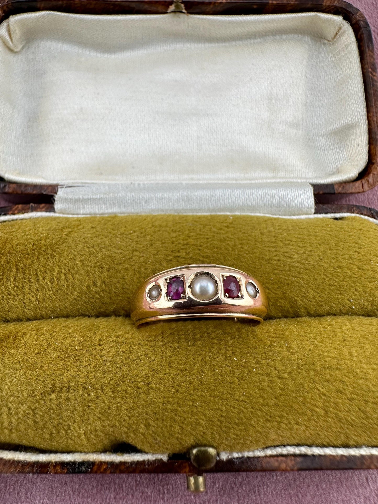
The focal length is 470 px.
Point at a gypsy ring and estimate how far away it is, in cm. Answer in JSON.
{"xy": [199, 295], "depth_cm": 7.0}
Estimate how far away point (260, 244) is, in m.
0.09
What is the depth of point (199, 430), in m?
0.08
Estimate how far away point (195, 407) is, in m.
0.08
